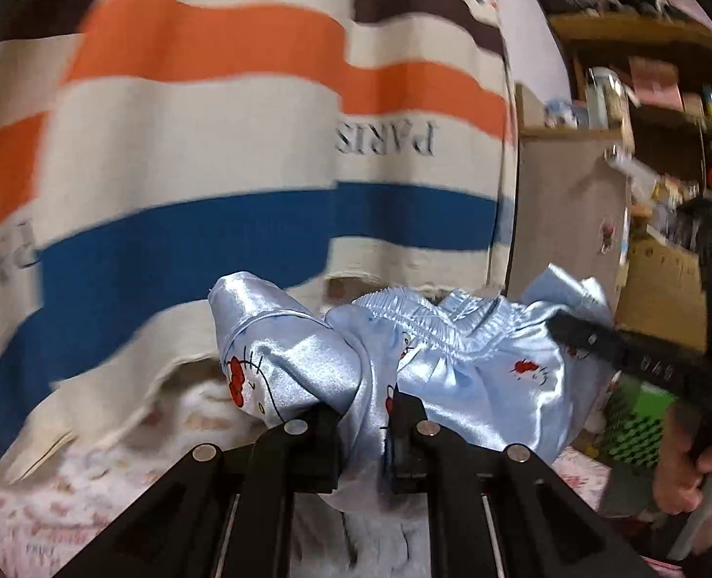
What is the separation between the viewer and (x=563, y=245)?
0.398 metres

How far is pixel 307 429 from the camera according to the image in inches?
3.19

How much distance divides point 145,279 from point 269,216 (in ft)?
0.277

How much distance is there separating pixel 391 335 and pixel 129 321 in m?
0.136

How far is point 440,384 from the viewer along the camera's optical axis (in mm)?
130

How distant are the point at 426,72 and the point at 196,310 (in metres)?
0.303

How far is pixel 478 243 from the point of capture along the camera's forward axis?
0.327 metres

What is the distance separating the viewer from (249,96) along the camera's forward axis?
14.6 cm

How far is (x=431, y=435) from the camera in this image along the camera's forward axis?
0.077 meters

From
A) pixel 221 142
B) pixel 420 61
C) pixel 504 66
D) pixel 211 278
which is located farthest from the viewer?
pixel 504 66

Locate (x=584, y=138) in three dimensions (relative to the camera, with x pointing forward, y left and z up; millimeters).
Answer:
(321, -361, 241)

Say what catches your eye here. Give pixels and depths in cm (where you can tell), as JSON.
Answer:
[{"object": "bed", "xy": [116, 459]}, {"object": "pants", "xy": [460, 372], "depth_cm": 14.1}]

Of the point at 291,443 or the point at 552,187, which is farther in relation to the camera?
the point at 552,187

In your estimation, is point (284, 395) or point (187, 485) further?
point (284, 395)

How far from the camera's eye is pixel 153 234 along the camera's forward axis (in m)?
0.136

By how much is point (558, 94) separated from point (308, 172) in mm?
775

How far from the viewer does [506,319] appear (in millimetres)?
186

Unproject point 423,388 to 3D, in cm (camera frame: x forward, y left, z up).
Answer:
(12.5, -3.0, -4.4)
